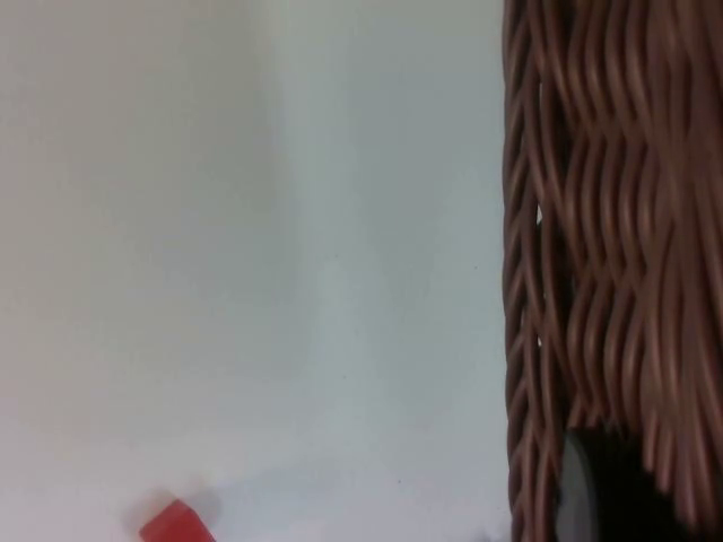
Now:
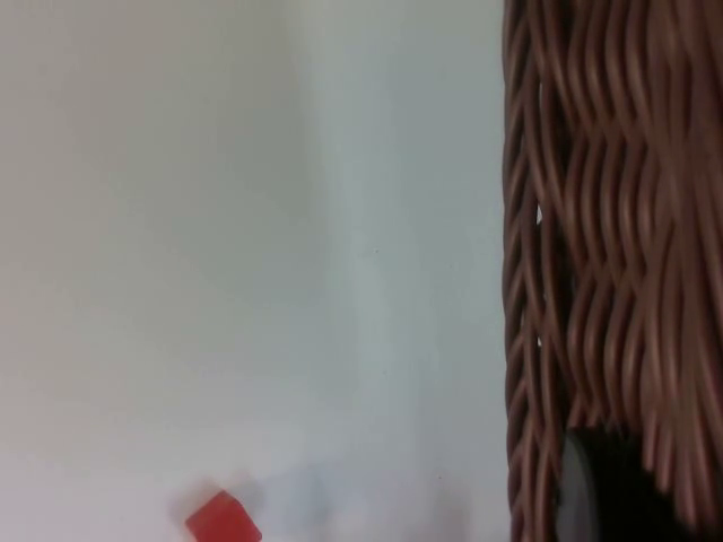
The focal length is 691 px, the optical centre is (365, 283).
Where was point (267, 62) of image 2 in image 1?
[222, 64]
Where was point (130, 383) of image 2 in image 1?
[80, 391]
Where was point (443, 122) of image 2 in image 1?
[401, 126]
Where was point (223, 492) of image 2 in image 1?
[177, 502]
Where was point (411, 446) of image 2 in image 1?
[370, 450]
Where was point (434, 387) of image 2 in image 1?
[393, 391]
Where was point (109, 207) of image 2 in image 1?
[57, 210]
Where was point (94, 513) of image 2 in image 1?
[43, 525]
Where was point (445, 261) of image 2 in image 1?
[404, 264]
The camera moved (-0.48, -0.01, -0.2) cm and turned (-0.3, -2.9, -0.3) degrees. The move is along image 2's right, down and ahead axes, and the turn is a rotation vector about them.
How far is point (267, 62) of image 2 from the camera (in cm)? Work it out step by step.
Same point in image 1: (222, 64)
Lens distortion: small
With the camera's turn undone = (222, 64) rotated by (0.3, 2.9, 0.3) degrees = (259, 61)
Disparity in x = 259 − 267 = -8 px, too small to triangulate
Depth ≈ 45.2 cm
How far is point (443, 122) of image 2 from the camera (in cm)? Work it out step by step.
Same point in image 1: (401, 126)
Lens distortion: small
With the camera's turn undone = (401, 126) rotated by (0.3, 2.9, 0.3) degrees = (437, 122)
Disparity in x = 437 − 443 = -6 px, too small to triangulate
Depth ≈ 50.5 cm
